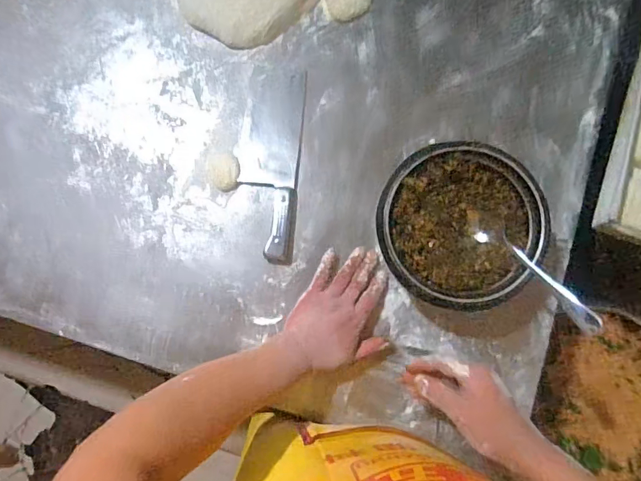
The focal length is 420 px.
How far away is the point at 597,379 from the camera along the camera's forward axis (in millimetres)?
833

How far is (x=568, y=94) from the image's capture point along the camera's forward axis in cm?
62.7

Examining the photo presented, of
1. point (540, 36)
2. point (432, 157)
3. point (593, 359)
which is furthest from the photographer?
point (593, 359)

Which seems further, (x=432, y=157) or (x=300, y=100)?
(x=300, y=100)

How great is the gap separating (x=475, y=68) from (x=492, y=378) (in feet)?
1.429

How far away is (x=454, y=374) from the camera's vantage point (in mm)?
445

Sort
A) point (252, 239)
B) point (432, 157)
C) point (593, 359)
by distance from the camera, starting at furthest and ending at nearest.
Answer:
point (593, 359), point (252, 239), point (432, 157)

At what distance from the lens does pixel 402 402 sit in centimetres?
56.4

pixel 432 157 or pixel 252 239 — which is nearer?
pixel 432 157

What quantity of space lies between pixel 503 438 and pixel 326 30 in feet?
1.834

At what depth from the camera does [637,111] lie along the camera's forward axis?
1.786 feet

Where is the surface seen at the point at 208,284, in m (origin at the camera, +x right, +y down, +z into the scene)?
(-0.153, 0.059, 0.568)

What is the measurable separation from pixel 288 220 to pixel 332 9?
31.2cm

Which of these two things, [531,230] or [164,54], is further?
[164,54]

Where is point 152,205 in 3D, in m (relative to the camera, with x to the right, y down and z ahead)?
(-0.236, -0.049, 0.578)

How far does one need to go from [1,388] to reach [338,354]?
4.886 ft

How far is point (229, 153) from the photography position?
1.921 ft

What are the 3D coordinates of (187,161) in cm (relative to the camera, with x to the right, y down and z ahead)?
(-18.8, -11.2, 58.7)

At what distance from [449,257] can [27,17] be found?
2.242 feet

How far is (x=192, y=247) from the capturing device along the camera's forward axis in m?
0.573

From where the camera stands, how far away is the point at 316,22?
2.034 ft

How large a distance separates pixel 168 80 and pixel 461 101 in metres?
0.423

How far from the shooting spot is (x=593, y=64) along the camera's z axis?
638 mm
